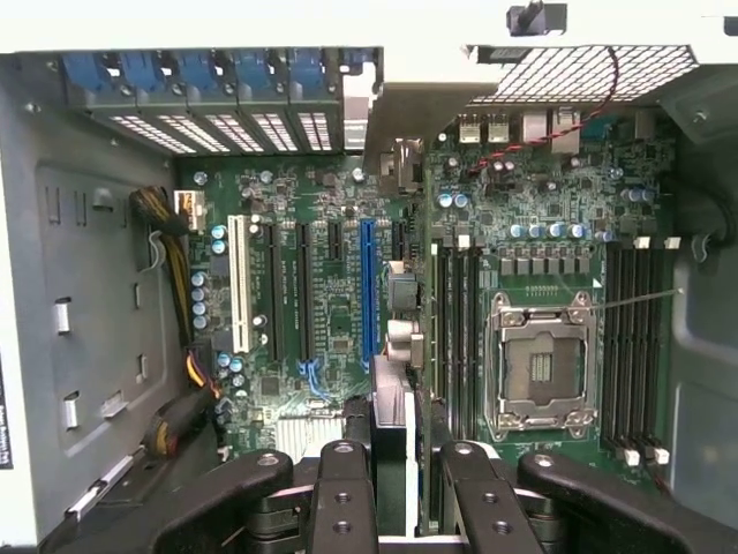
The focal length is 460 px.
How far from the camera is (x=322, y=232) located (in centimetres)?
29.2

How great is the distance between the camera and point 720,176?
10.44 inches

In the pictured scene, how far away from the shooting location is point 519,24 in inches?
5.60

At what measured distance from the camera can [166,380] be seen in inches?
10.52

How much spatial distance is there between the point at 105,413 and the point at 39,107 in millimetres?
128

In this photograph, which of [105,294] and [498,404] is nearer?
[105,294]

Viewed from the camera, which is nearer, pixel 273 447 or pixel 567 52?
pixel 567 52

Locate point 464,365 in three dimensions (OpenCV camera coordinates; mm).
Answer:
(64, 55, 303)

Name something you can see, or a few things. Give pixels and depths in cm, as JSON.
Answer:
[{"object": "gpu", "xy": [391, 443], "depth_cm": 12.5}]

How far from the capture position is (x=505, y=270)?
292mm

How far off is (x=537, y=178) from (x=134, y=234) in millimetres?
244

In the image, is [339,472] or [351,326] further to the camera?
[351,326]

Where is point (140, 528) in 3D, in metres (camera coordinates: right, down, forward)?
(-0.041, 0.044, 0.080)

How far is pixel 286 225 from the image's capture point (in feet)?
0.954

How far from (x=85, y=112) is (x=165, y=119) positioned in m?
0.030

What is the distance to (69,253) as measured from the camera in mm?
180

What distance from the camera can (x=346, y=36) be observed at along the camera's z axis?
0.460 feet

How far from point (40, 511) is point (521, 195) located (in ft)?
0.954
